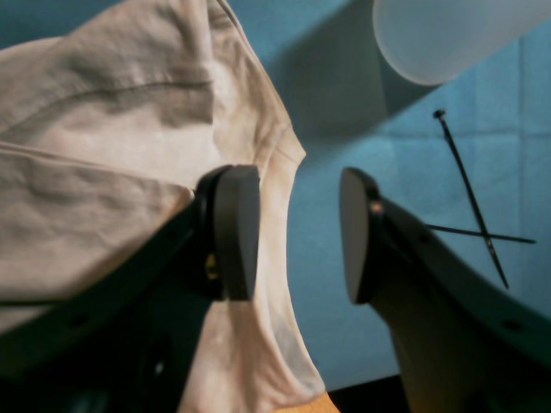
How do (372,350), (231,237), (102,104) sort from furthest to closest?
(372,350) → (102,104) → (231,237)

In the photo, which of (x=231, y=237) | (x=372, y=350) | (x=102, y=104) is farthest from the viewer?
(x=372, y=350)

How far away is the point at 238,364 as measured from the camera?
0.603 ft

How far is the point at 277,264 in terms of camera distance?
0.653 ft

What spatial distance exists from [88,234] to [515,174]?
303 millimetres

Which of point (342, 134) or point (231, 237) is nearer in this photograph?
point (231, 237)

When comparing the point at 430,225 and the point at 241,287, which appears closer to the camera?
the point at 241,287

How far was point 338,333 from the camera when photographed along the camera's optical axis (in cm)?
21.7

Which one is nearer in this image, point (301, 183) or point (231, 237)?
point (231, 237)

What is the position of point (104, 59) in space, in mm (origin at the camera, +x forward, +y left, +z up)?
(146, 76, 66)

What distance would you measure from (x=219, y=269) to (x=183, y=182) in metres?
0.088

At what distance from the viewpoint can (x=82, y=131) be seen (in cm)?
15.9

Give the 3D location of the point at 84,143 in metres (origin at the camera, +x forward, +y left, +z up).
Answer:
(0.159, 0.092, 0.030)

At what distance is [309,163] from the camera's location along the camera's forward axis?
205 millimetres

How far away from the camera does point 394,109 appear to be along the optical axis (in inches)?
8.52

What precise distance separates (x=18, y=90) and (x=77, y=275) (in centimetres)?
8.5

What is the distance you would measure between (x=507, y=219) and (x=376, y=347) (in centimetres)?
15.1

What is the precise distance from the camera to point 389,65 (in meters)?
0.213

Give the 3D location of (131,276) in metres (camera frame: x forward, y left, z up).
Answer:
(0.070, 0.031, -0.015)

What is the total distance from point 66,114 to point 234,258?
0.122 meters

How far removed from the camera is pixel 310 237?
208 mm

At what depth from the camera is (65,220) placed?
0.152 meters

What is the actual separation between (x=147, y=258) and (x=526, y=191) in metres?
0.298
